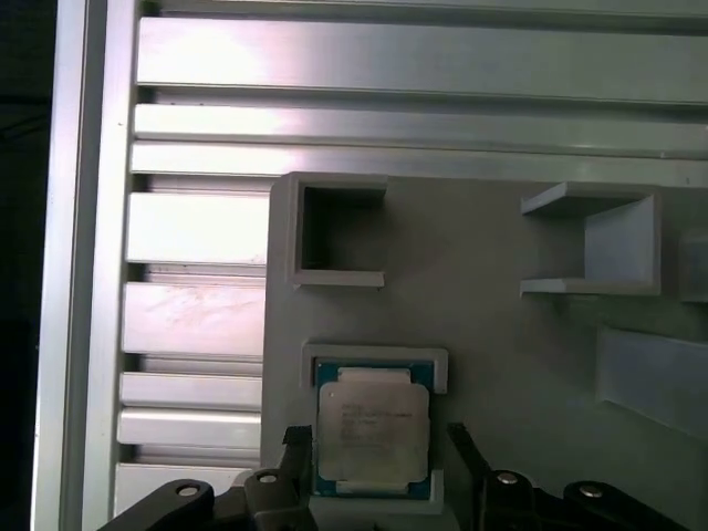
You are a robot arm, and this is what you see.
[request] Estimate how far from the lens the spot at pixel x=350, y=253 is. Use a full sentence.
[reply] The depth of the spot at pixel x=350, y=253 is 18.6 cm.
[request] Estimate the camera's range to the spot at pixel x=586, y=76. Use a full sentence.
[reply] The range from the camera to the spot at pixel x=586, y=76 is 19.5 cm.
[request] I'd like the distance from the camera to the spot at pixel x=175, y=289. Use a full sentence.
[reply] The estimated depth of the spot at pixel x=175, y=289 from the camera is 19.4 cm.
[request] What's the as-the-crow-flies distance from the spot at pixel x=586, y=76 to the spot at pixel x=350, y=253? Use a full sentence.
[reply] The spot at pixel x=586, y=76 and the spot at pixel x=350, y=253 are 13.3 cm apart.
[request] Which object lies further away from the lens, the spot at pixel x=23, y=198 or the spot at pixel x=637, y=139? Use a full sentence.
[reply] Between the spot at pixel x=23, y=198 and the spot at pixel x=637, y=139, the greater distance from the camera belongs to the spot at pixel x=23, y=198.
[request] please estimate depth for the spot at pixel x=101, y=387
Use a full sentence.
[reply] The z-distance from the camera to the spot at pixel x=101, y=387 is 19.2 cm.
